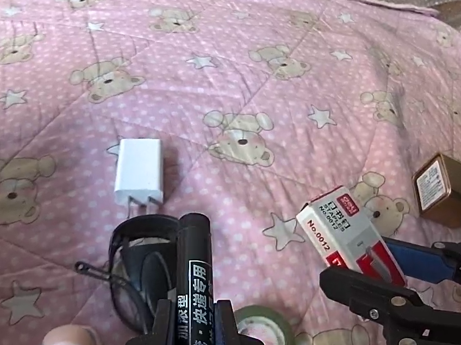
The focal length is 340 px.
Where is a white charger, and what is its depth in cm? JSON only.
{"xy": [139, 158], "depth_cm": 21.7}
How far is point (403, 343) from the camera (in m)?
0.10
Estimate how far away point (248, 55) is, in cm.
31.3
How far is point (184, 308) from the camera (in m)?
0.11
